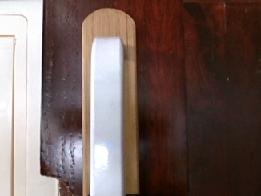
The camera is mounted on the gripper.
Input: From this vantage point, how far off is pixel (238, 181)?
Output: I'd estimate 27.4cm.
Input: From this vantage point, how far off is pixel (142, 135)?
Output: I'd estimate 17.2cm.
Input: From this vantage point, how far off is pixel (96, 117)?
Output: I'd estimate 13.3cm.
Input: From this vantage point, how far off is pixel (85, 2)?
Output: I'd estimate 17.4cm.
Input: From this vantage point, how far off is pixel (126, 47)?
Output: I'd estimate 16.6cm.
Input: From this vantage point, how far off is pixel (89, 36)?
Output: I'd estimate 17.0cm.
